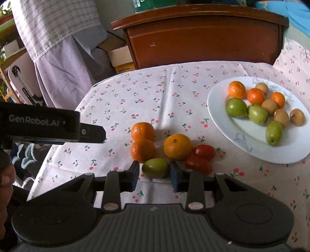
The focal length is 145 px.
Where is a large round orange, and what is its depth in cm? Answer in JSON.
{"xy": [178, 146], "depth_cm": 15.7}
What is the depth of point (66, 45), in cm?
39.9
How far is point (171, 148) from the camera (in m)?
0.160
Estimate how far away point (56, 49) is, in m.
0.397
